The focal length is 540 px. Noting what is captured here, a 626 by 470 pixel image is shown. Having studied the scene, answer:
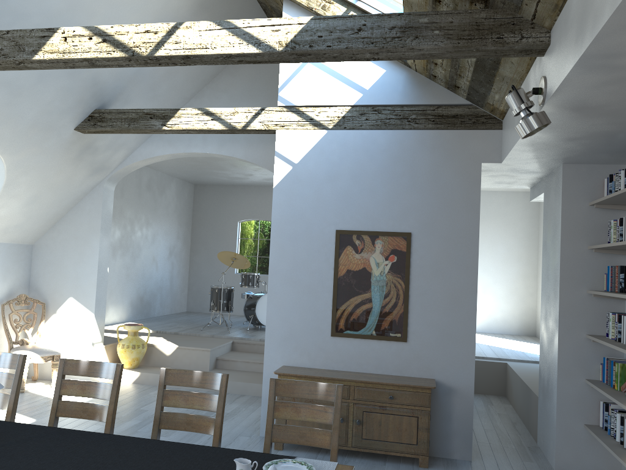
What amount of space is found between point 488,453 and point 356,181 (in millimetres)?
2925

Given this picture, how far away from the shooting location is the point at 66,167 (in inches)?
258

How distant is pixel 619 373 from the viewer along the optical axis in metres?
4.41

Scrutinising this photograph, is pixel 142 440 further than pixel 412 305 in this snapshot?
No

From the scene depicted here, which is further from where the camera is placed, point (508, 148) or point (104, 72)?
point (104, 72)

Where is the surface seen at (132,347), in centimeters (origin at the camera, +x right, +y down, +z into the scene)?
(-247, 155, 744)

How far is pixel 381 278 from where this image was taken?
207 inches

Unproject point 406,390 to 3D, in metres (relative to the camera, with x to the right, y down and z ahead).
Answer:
(0.83, 1.39, 4.83)

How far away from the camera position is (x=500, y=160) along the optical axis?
5.11 m

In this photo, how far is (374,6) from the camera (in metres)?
5.27

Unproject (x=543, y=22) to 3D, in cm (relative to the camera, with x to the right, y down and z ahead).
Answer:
(135, -124, 318)

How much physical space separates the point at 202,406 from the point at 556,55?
299 cm

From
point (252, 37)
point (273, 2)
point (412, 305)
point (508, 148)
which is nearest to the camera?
point (252, 37)

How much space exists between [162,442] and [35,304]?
5.25 metres

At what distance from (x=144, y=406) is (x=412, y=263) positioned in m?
3.52

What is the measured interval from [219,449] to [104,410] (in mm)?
1155

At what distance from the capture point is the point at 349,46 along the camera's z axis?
135 inches

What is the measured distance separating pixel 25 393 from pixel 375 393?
4406mm

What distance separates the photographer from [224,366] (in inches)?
310

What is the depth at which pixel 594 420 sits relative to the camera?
4811 millimetres

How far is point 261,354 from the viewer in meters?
8.36

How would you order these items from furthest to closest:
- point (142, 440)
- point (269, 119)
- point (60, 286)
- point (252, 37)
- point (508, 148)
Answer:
point (60, 286) > point (269, 119) > point (508, 148) > point (252, 37) > point (142, 440)
